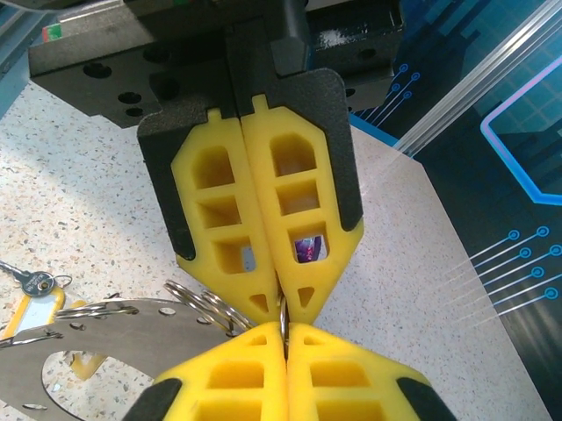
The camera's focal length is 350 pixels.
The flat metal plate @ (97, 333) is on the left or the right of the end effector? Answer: left
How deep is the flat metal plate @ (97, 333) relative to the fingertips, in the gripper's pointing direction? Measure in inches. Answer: 0.8 inches
